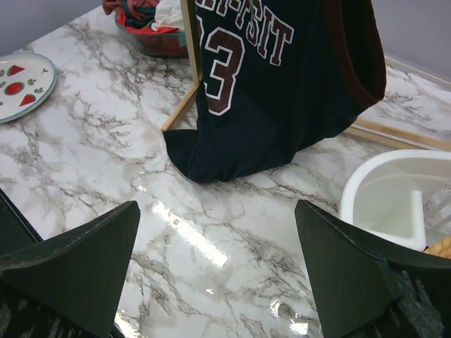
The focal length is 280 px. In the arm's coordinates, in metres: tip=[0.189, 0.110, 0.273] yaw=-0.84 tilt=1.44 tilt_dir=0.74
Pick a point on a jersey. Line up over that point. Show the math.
Jersey: pixel (293, 70)
Where the gripper would land: (230, 290)
Error right in the image ≈ 0.085 m
Error up in the image ≈ 0.219 m
Image right, in the arm's axes = (cos(yaw), sin(yaw)) = (cos(-0.84), sin(-0.84)) = (0.667, -0.745)
Image up, in the arm's axes = (-sin(yaw), cos(yaw)) = (0.745, 0.667)
Move = error right * image right + error up * image up = 0.085 * (0.667, -0.745) + 0.219 * (0.745, 0.667) = (0.220, 0.083) m
Goal = tip + move = (0.189, 0.110) + (0.220, 0.083) = (0.409, 0.193) m
Distance to move = sqrt(0.220^2 + 0.083^2) = 0.235 m
Lined up before the move (within 0.02 m)? 0.235 >= 0.02, so no
